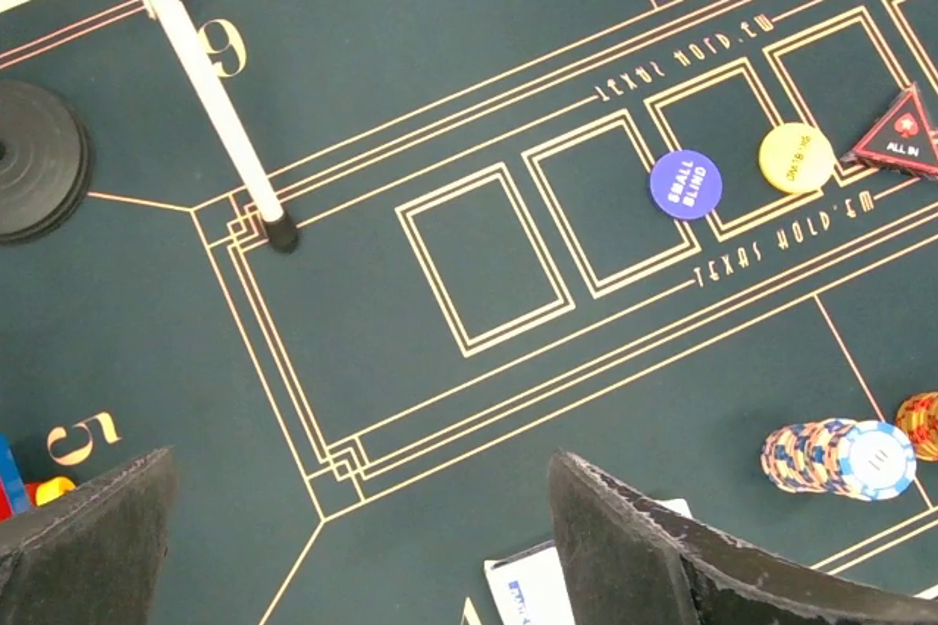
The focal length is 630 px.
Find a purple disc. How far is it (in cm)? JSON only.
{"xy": [684, 182], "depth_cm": 41.1}
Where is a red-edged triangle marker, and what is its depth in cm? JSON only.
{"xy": [900, 145], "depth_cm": 40.7}
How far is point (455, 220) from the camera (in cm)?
41.2
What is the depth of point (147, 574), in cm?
12.9
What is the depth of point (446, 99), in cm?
42.3
